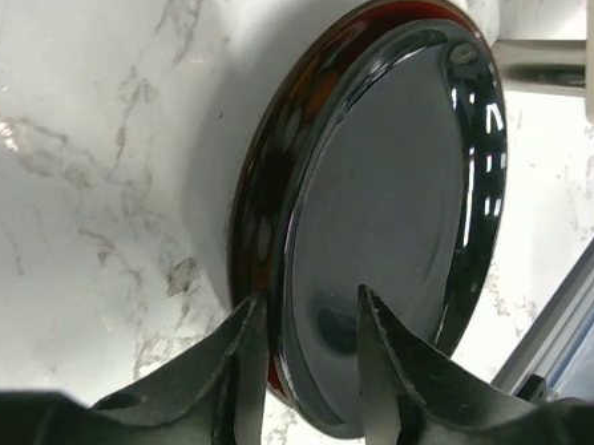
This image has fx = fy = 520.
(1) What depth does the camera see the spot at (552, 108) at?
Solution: 31cm
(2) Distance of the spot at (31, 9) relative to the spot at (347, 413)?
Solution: 16cm
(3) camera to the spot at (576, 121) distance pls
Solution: 34cm
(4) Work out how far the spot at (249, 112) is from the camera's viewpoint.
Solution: 16cm
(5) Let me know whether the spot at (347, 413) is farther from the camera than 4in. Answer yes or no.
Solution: Yes
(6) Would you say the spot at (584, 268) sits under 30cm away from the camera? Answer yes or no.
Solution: No
